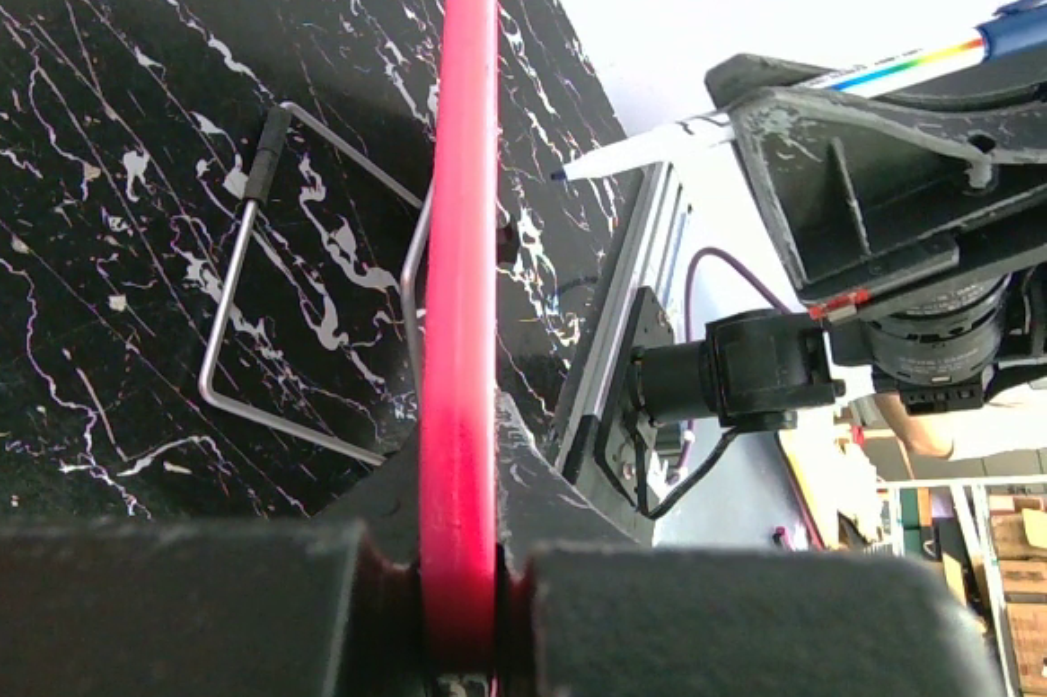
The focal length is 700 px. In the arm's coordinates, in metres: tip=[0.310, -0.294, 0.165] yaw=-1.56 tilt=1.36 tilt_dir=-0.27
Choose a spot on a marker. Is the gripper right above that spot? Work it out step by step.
Marker: at (1017, 31)
Going straight down, the gripper lands at: (112, 471)
Error right in the image ≈ 0.099 m
Error up in the image ≈ 0.111 m
Image right, in the arm's axes = (cos(yaw), sin(yaw)) = (cos(-1.56), sin(-1.56)) = (0.011, -1.000)
Image up, in the arm's axes = (-sin(yaw), cos(yaw)) = (1.000, 0.011)
Move = error right · image right + error up · image up = 0.099 · (0.011, -1.000) + 0.111 · (1.000, 0.011) = (0.112, -0.098) m
Goal = tip + move = (0.310, -0.294) + (0.112, -0.098) = (0.422, -0.392) m
Length of the move = √(0.112² + (-0.098)²) = 0.149 m
Lined up (within 0.02 m)? 0.149 ≥ 0.02, so no
